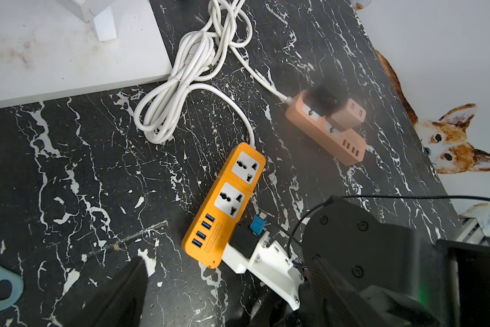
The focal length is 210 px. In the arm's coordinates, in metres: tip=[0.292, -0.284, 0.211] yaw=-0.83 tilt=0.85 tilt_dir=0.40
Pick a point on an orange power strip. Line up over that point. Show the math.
Orange power strip: pixel (205, 240)
Spot straight below the gripper: (177, 242)
Gap right in the picture ≈ 0.029 m
Gap up in the picture ≈ 0.003 m
Picture right, in the arm's axes = (cos(yaw), sin(yaw)) = (cos(-0.83), sin(-0.83)) = (0.675, -0.738)
Picture up, in the arm's axes = (-sin(yaw), cos(yaw)) = (0.738, 0.675)
Move = gap right * picture right + gap up * picture up = 0.029 * (0.675, -0.738) + 0.003 * (0.738, 0.675) = (0.022, -0.019) m
Goal = tip + move = (0.292, -0.284) + (0.022, -0.019) = (0.314, -0.303) m
Distance to move = sqrt(0.022^2 + (-0.019)^2) = 0.029 m
Lined up before the move (within 0.02 m)? 0.029 >= 0.02, so no
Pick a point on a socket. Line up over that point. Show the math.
Socket: pixel (343, 144)
Spot straight below the gripper: (177, 242)
Gap right in the picture ≈ 0.272 m
Gap up in the picture ≈ 0.147 m
Picture right, in the arm's axes = (cos(yaw), sin(yaw)) = (cos(-0.83), sin(-0.83)) = (0.675, -0.738)
Picture up, in the arm's axes = (-sin(yaw), cos(yaw)) = (0.738, 0.675)
Move = gap right * picture right + gap up * picture up = 0.272 * (0.675, -0.738) + 0.147 * (0.738, 0.675) = (0.292, -0.102) m
Goal = tip + move = (0.292, -0.284) + (0.292, -0.102) = (0.584, -0.386) m
Distance to move = sqrt(0.292^2 + (-0.102)^2) = 0.309 m
Lined up before the move (within 0.02 m)? 0.309 >= 0.02, so no
